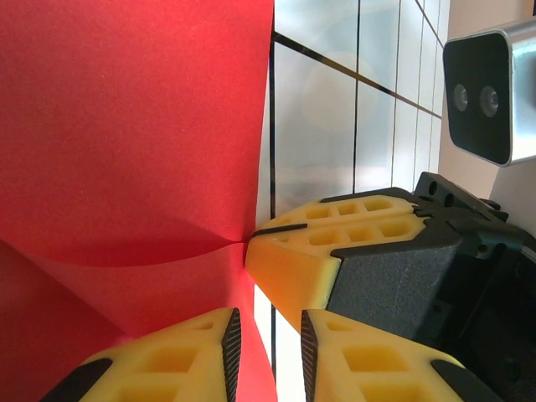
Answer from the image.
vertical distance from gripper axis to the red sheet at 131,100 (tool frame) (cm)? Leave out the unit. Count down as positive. -5.8
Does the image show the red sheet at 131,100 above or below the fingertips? above
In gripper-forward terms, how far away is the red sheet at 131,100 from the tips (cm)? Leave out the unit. 2.1
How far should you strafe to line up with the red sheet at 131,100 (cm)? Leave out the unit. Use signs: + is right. -3.7
